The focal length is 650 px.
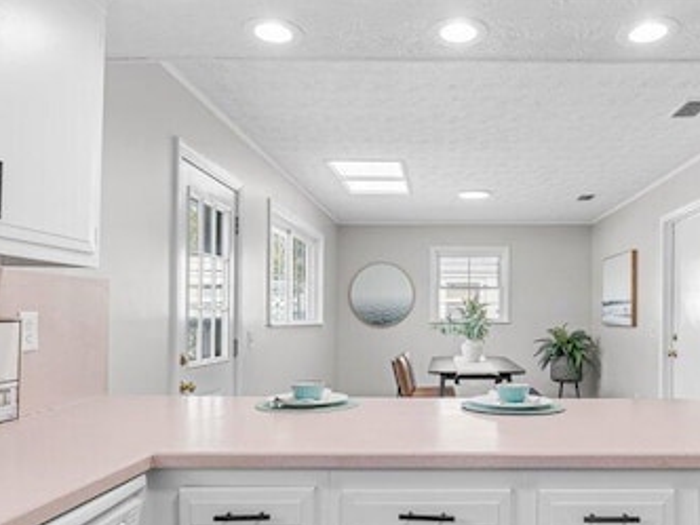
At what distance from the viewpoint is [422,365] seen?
782 centimetres

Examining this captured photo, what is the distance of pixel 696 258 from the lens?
4781mm

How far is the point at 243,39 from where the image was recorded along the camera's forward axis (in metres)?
2.26

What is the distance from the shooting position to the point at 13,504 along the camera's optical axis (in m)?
1.07

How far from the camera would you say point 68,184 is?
1700 mm

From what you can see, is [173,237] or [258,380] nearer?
[173,237]

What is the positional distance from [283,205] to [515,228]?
3.62 metres

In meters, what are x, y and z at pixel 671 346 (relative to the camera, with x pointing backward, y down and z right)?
(-5.26, 0.71, 2.72)

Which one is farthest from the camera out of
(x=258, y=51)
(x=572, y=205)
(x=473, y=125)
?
(x=572, y=205)

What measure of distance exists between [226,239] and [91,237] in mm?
2029

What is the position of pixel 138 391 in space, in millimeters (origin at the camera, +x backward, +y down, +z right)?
(-2657, 525, -846)

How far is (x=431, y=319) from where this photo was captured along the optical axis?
784 centimetres

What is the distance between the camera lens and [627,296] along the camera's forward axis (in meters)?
6.27

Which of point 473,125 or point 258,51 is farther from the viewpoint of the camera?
point 473,125

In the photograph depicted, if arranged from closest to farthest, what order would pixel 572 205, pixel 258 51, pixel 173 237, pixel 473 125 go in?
1. pixel 258 51
2. pixel 173 237
3. pixel 473 125
4. pixel 572 205

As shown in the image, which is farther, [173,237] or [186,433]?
[173,237]

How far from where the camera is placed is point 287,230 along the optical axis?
225 inches

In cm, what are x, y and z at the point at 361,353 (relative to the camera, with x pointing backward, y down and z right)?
(-785, 112, 15)

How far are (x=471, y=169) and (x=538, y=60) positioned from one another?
2.91 m

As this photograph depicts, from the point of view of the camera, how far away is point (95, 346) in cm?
232

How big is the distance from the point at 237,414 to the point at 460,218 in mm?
5893

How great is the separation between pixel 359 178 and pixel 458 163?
0.95m

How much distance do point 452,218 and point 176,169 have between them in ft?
16.1
